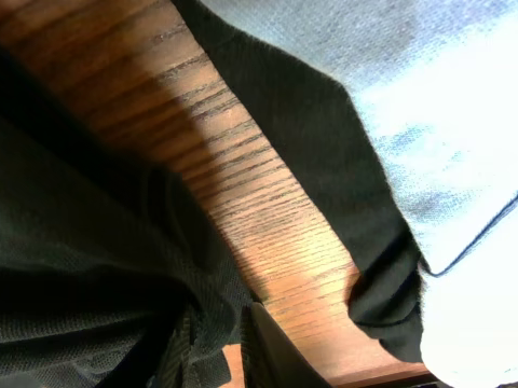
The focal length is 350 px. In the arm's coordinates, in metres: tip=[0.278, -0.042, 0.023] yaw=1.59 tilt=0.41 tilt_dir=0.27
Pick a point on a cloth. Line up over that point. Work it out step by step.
Cloth: pixel (446, 68)
Spot straight below the gripper: (208, 277)
Gap right in the image: about 0.041 m
Gap up in the image: about 0.064 m
Image right, in the arm's axes = (cos(yaw), sin(yaw)) = (cos(1.59), sin(1.59)) = (-0.019, 1.000)
Image up, in the arm's axes = (-sin(yaw), cos(yaw)) = (-1.000, -0.019)
Move = gap right * image right + gap up * image up = 0.041 * (-0.019, 1.000) + 0.064 * (-1.000, -0.019) = (-0.065, 0.040) m
Goal = tip + move = (0.278, -0.042) + (-0.065, 0.040) = (0.213, -0.002) m
Distance to move = sqrt((-0.065)^2 + 0.040^2) = 0.076 m
Already lined up (within 0.02 m)? 0.076 >= 0.02, so no
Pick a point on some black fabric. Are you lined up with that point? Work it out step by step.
Black fabric: pixel (297, 104)
Spot straight below the gripper: (208, 277)
Gap right in the image: about 0.022 m
Gap up in the image: about 0.049 m
Image right, in the arm's axes = (cos(yaw), sin(yaw)) = (cos(1.59), sin(1.59)) = (-0.019, 1.000)
Image up, in the arm's axes = (-sin(yaw), cos(yaw)) = (-1.000, -0.019)
Move = gap right * image right + gap up * image up = 0.022 * (-0.019, 1.000) + 0.049 * (-1.000, -0.019) = (-0.049, 0.021) m
Goal = tip + move = (0.278, -0.042) + (-0.049, 0.021) = (0.229, -0.021) m
Distance to move = sqrt((-0.049)^2 + 0.021^2) = 0.053 m
Lined up (within 0.02 m)? 0.053 >= 0.02, so no
